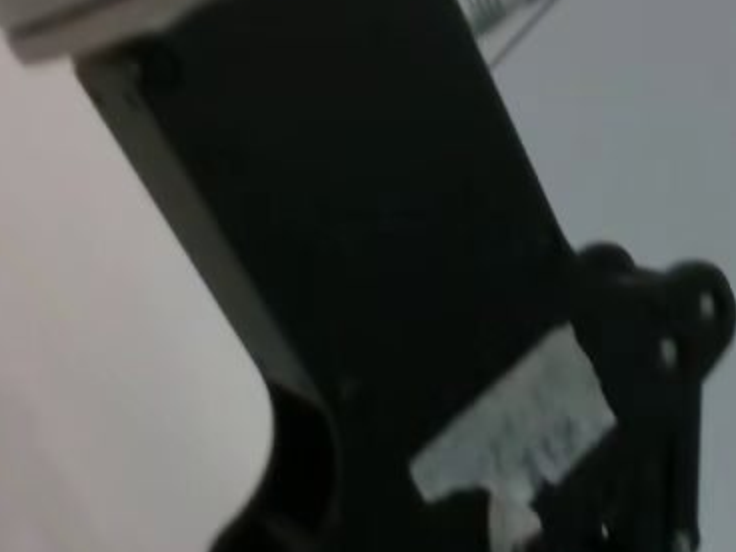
The spot at x=41, y=203 closer than the spot at x=657, y=9?
Yes.
